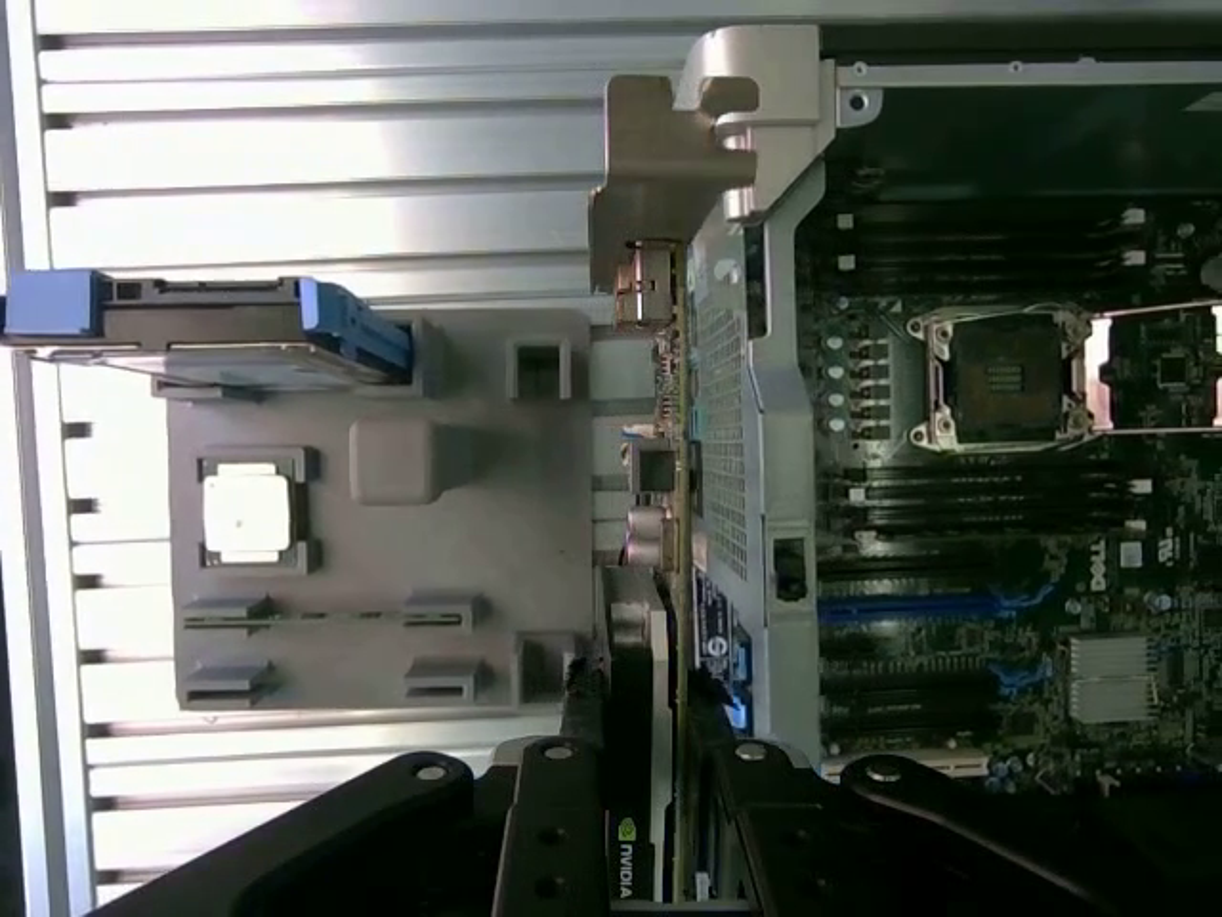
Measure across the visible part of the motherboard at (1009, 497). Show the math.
Physical size ≈ 30.6 cm
Edges: (1009, 201), (1009, 791)
Size in the image = 791 − 201 = 590 px
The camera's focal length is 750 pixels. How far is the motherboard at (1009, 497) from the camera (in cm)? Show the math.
Distance from the camera = focal length × physical size / size in the image = 750 × 30.6 / 590 = 38.9 cm
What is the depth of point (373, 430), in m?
0.25
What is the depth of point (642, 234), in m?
0.14
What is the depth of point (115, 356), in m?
0.25
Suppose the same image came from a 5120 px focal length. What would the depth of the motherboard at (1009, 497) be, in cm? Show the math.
Distance from the camera = focal length × physical size / size in the image = 5120 × 30.6 / 590 = 265.5 cm
